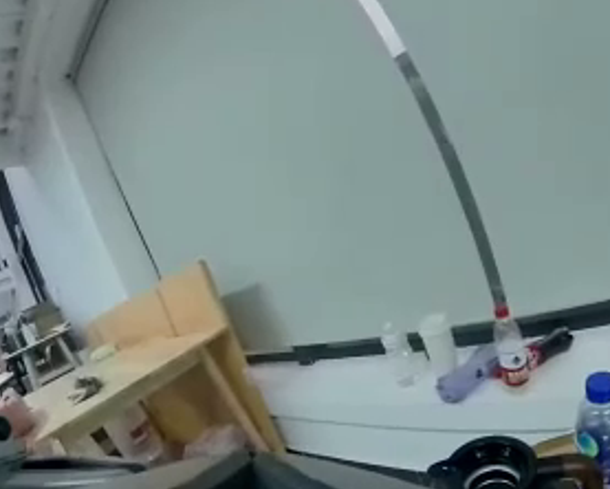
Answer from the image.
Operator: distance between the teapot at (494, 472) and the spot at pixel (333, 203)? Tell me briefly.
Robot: Somewhere around 889 millimeters.
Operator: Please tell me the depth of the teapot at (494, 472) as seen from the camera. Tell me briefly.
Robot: Approximately 283 millimeters.
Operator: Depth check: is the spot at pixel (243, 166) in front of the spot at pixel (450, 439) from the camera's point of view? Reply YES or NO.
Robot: NO
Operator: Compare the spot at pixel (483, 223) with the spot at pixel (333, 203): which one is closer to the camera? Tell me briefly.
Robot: The spot at pixel (483, 223).
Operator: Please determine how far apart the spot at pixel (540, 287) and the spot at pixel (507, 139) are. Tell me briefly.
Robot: Roughly 380 millimeters.
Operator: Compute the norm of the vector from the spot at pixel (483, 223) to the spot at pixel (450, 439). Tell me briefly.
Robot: Around 595 millimeters.
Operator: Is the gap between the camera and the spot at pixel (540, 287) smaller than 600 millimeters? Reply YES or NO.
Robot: NO
